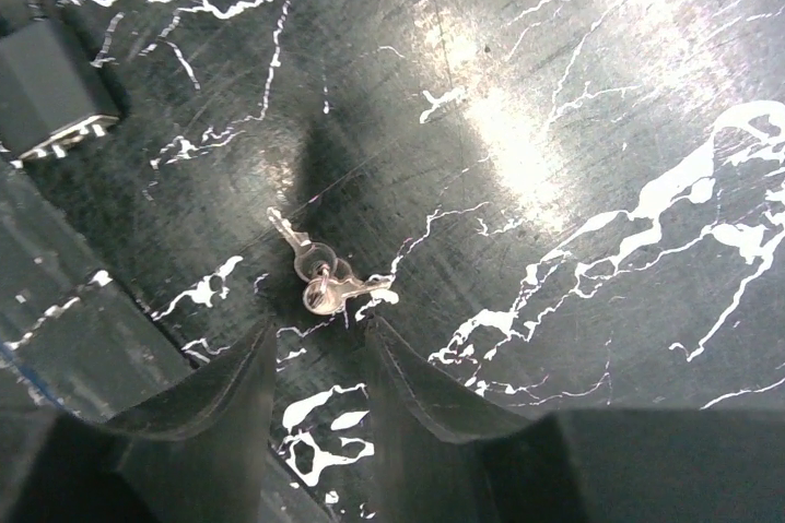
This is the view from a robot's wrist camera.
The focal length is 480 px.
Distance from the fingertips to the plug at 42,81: 112 millimetres.
